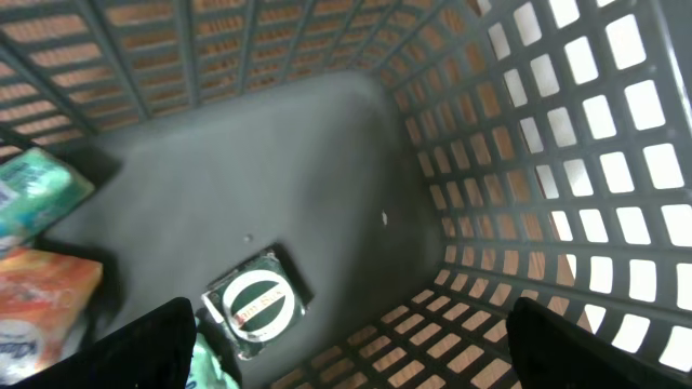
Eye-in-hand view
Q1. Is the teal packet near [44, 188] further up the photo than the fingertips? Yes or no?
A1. Yes.

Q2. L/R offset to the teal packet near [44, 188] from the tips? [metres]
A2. Approximately 0.182 meters left.

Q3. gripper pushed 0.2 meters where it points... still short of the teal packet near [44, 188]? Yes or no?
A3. no

